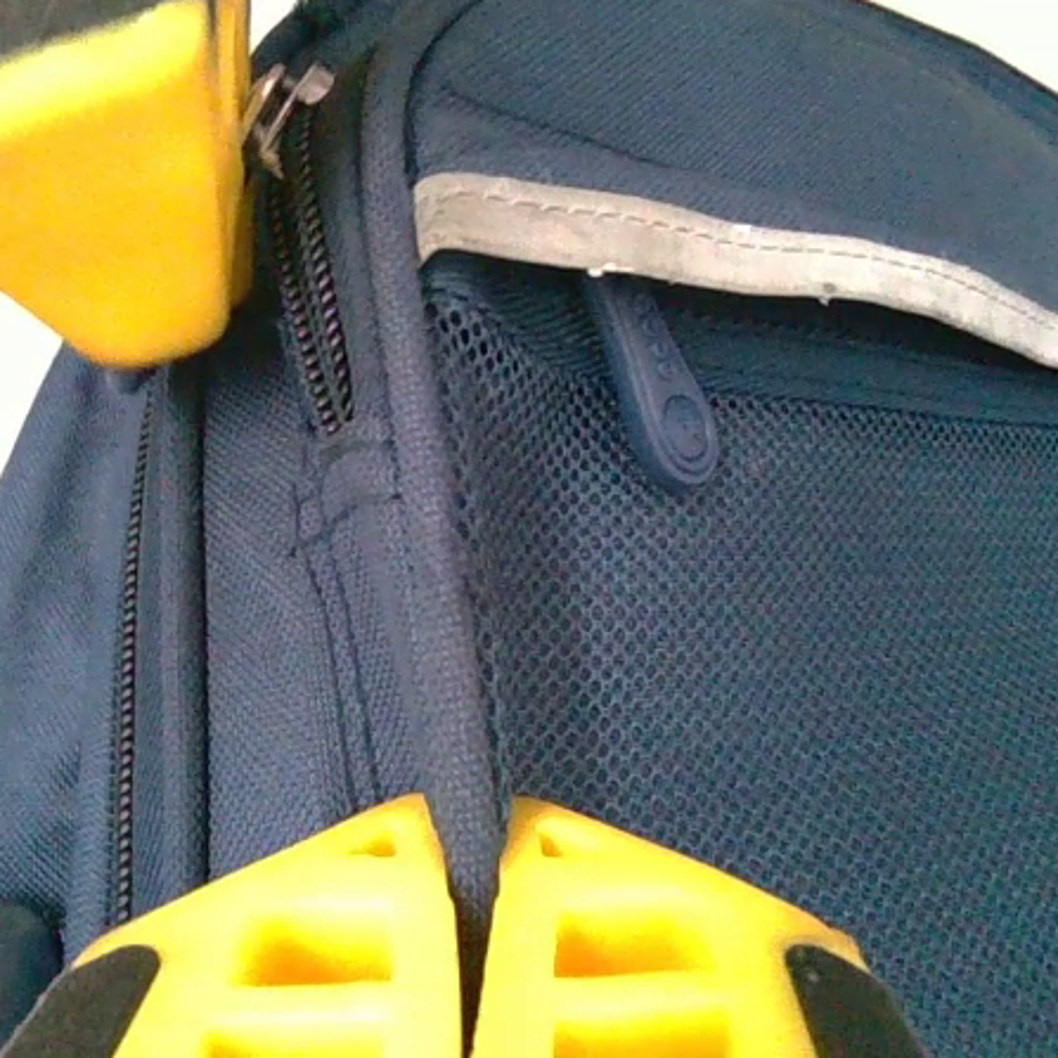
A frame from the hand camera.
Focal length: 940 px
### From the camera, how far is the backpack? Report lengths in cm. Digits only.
11.1

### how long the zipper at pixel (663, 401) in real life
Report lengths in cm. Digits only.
2.7

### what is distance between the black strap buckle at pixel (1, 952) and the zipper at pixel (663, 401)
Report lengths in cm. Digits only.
10.7

